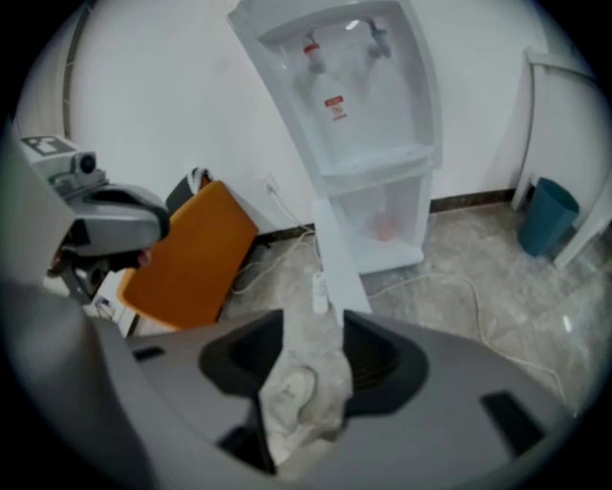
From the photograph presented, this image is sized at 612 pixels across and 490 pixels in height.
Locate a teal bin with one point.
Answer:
(549, 215)

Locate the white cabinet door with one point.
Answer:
(335, 254)

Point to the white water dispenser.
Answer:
(363, 97)

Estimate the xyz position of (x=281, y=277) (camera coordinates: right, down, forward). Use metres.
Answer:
(-0.147, 0.197, 0.760)

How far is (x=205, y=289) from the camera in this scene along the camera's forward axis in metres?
0.51

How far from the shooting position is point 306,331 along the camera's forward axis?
51.1 centimetres

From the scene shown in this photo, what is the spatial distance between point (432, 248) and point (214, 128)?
3.504ft

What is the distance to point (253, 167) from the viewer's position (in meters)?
0.59

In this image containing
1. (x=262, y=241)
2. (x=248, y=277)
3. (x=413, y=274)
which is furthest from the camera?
(x=262, y=241)

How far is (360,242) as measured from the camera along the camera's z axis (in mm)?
604

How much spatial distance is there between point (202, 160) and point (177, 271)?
1.774 feet

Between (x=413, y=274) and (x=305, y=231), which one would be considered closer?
(x=413, y=274)

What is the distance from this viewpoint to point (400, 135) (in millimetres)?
225

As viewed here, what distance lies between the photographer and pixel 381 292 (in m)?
0.50

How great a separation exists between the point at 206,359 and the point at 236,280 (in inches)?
39.05

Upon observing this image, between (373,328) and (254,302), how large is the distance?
78.1cm

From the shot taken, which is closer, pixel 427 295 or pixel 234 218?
pixel 427 295

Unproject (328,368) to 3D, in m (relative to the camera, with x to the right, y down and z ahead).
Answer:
(0.067, 0.433, 0.389)

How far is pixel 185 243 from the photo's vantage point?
464 mm

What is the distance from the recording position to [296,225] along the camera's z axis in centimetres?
83.8
